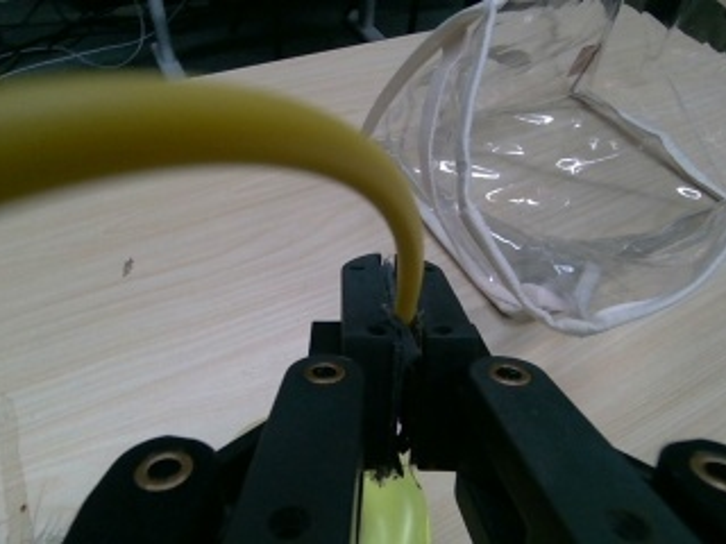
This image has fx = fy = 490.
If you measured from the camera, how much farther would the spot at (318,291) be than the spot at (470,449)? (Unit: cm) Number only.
24.8
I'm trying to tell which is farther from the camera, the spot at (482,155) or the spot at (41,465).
spot at (482,155)
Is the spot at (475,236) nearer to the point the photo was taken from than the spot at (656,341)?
Yes
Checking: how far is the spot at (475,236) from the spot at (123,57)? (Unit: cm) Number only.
192.3
